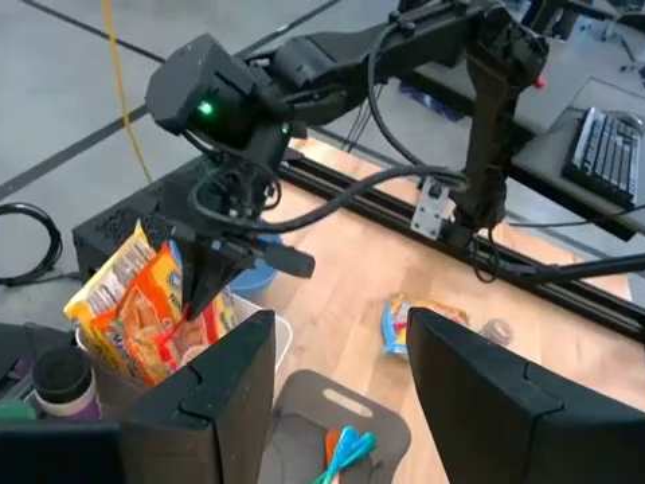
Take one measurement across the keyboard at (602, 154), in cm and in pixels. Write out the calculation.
Actual size ≈ 15.0 cm
Edges: (576, 144), (638, 169)
Size in the image = √((638 - 576)² + (169 - 144)²) = 67 px
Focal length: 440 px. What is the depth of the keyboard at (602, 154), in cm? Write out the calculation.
Depth = focal length × actual size / size in the image = 440 × 15.0 / 67 = 98.5 cm
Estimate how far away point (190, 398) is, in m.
0.063
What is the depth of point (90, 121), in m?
2.178
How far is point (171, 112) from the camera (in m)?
0.319
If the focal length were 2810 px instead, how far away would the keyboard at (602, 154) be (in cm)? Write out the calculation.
Depth = focal length × actual size / size in the image = 2810 × 15.0 / 67 = 629.1 cm
